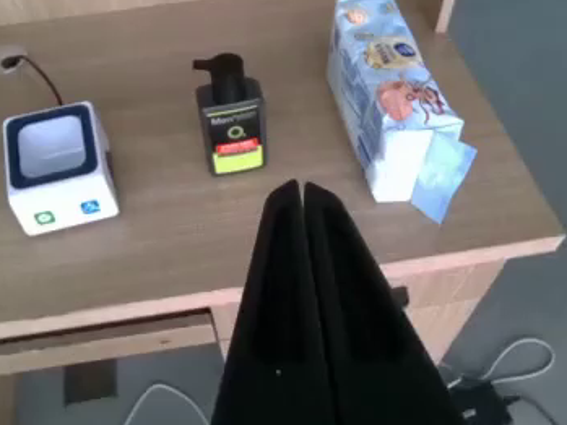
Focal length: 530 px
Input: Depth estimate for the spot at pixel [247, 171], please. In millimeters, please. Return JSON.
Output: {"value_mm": 562}
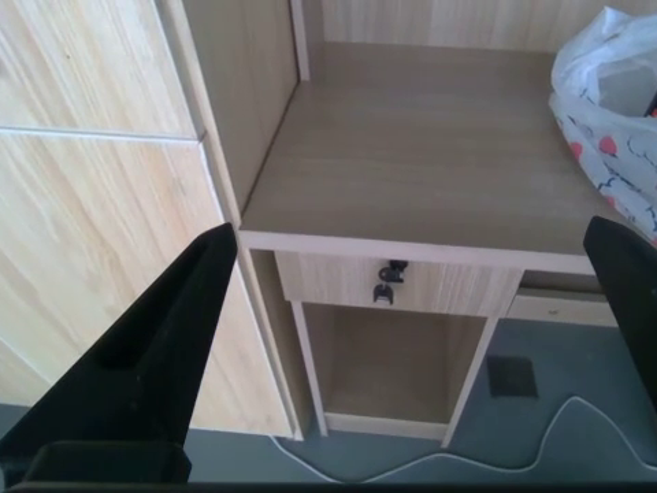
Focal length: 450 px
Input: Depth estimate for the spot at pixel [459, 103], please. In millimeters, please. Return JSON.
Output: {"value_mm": 611}
